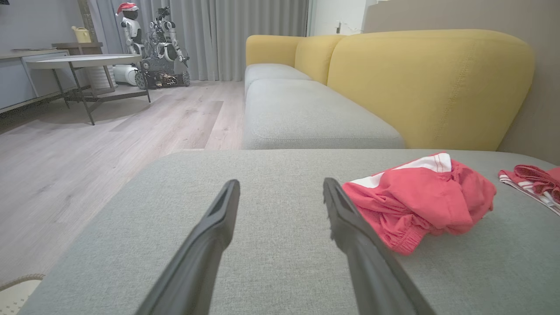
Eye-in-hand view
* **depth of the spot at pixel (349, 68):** 126.0 cm
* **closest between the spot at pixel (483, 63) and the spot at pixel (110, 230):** the spot at pixel (110, 230)
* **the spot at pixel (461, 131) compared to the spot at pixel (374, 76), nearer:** the spot at pixel (461, 131)
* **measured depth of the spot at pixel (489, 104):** 63.0 cm
